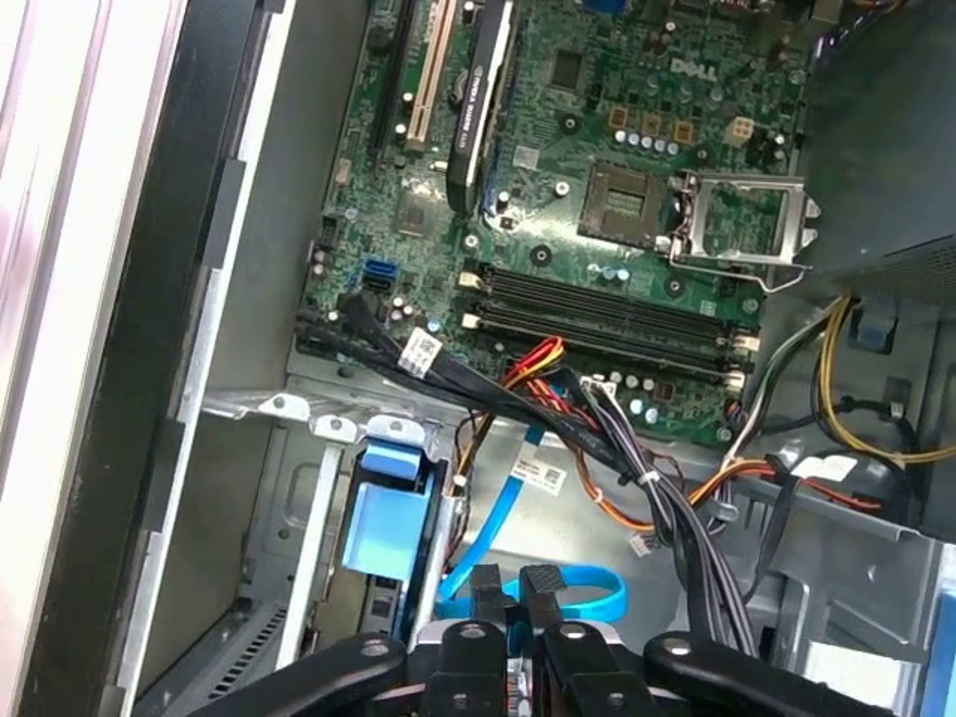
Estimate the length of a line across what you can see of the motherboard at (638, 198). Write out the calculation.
Real size ≈ 24.9 cm
Endpoints: (344, 123), (805, 241)
Size in the image = √((805 - 344)² + (241 - 123)²) = 476 px
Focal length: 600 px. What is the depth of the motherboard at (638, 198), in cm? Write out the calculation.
Distance = focal length · real size / size in the image = 600 · 24.9 / 476 = 31.4 cm
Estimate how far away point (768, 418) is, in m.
0.331
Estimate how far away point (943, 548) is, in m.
0.178
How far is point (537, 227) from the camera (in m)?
0.322
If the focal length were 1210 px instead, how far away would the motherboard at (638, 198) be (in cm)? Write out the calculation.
Distance = focal length · real size / size in the image = 1210 · 24.9 / 476 = 63.3 cm
